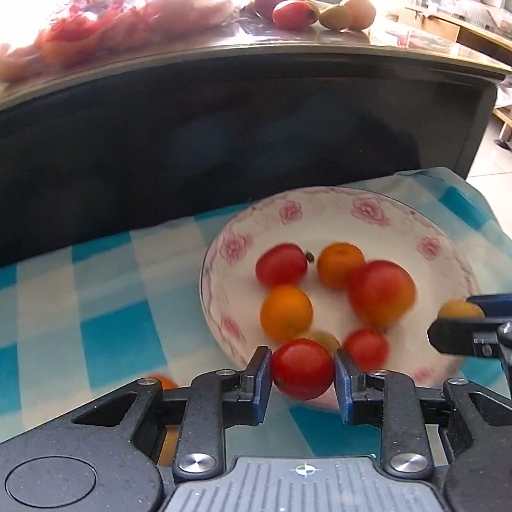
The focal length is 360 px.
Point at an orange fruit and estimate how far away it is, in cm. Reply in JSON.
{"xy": [286, 310], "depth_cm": 19.8}
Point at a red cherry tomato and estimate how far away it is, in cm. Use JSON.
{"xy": [301, 364], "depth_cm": 13.4}
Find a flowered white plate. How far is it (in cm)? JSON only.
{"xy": [312, 218], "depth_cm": 27.6}
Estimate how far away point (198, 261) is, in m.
0.259
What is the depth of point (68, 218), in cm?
23.2
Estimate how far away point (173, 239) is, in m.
0.268
